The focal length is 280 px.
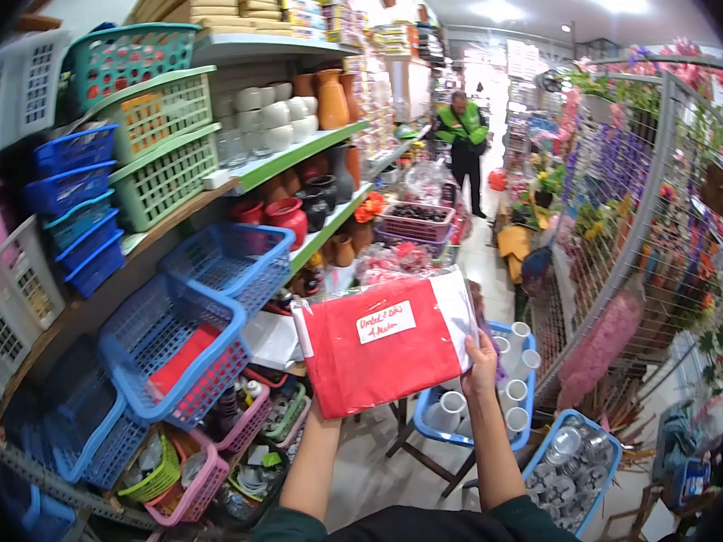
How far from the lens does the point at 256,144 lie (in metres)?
0.762

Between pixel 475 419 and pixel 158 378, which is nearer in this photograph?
pixel 475 419

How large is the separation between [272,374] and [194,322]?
0.374 metres

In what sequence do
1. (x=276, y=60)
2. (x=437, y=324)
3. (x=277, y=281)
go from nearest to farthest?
(x=437, y=324), (x=277, y=281), (x=276, y=60)

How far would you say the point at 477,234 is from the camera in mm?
2632

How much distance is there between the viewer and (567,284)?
1154 millimetres

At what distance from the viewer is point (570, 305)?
3.371 feet

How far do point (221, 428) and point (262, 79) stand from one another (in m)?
1.408

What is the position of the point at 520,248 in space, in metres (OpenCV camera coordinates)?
(1.350, -0.191, 2.079)

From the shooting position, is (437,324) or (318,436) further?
(437,324)

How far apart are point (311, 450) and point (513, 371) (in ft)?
1.944

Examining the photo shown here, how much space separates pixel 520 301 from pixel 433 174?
1.251m

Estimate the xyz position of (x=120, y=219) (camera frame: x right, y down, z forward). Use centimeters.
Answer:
(-43.6, -9.2, 35.3)

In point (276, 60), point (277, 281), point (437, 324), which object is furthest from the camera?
point (276, 60)

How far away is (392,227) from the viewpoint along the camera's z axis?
165.2 centimetres

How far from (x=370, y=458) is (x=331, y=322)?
51.25 inches

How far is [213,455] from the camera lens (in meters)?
0.506

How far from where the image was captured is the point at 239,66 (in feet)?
2.987

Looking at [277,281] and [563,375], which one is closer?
[277,281]

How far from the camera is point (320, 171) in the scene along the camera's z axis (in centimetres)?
114.3

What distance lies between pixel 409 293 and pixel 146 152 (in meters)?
0.541

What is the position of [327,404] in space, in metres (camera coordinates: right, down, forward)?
(-0.050, 0.201, 0.379)

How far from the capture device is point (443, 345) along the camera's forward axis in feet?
1.400
